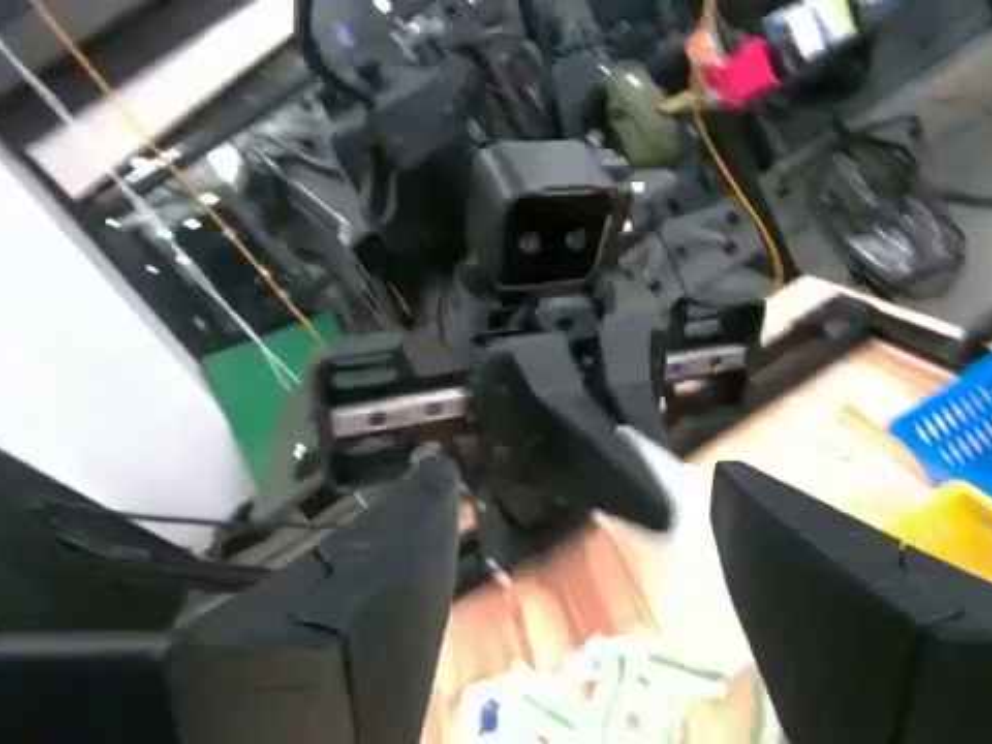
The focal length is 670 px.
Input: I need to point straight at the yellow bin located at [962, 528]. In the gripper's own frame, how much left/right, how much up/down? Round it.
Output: Right by 9 inches, down by 6 inches.
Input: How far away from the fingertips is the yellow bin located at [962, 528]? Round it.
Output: 15 inches.
